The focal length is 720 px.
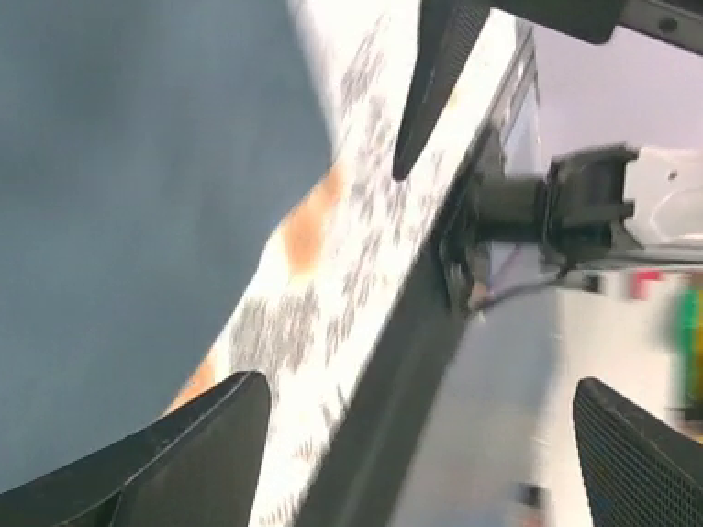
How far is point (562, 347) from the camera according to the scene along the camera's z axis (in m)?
1.12

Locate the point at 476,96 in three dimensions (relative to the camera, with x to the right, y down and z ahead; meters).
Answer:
(0.112, -0.148, 0.642)

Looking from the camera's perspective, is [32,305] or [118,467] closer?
[118,467]

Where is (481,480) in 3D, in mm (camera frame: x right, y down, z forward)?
(132, 219, 710)

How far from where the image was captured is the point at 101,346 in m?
0.21

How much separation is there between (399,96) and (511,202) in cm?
16.4

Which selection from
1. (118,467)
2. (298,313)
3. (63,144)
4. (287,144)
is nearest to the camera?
(118,467)

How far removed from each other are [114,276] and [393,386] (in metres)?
0.30

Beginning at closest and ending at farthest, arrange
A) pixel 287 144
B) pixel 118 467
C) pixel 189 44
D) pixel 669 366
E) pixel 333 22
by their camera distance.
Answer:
pixel 118 467 < pixel 189 44 < pixel 287 144 < pixel 333 22 < pixel 669 366

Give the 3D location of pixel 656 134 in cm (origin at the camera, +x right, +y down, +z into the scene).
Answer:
(36.5, -15.4, 83.7)

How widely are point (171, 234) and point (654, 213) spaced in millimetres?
406

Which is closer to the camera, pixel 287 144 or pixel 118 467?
pixel 118 467

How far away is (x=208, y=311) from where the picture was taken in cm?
25.4

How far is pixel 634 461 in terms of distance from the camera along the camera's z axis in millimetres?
97

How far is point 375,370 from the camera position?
1.524ft

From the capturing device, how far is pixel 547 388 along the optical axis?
101.2 cm

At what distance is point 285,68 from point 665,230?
1.130ft

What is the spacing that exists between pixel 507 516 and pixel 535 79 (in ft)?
1.70

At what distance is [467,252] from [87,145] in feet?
1.41

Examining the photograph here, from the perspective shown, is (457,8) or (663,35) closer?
(457,8)

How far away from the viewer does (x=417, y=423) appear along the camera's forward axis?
1.757 ft

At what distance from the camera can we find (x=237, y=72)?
27.8 centimetres

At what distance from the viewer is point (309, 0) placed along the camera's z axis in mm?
376
